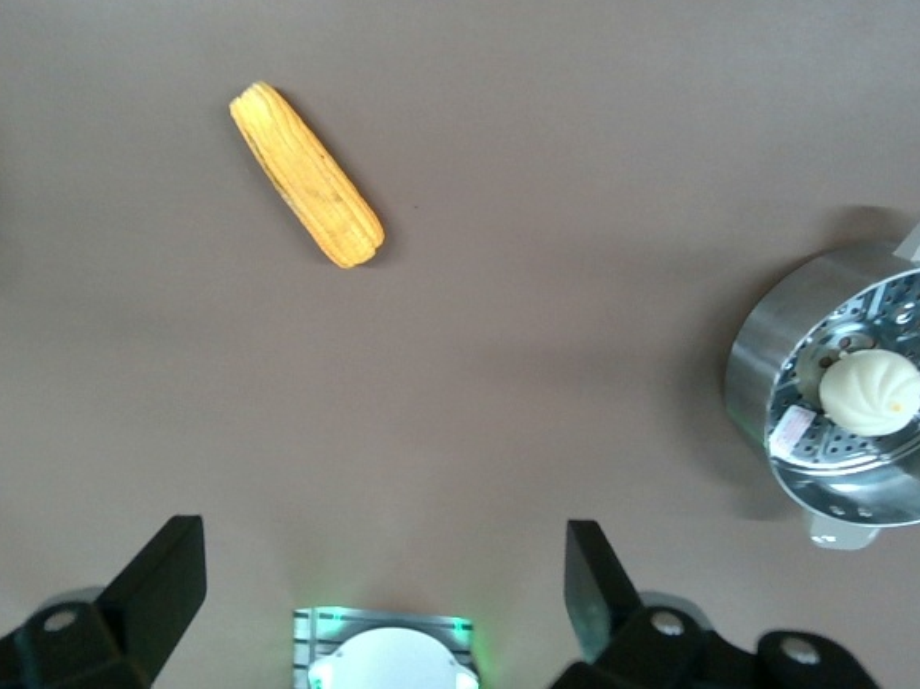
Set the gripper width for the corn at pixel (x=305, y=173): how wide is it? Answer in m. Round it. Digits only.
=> 0.05
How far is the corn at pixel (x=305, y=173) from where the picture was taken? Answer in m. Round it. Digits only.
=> 0.46
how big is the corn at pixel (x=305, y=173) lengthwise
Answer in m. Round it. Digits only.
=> 0.15
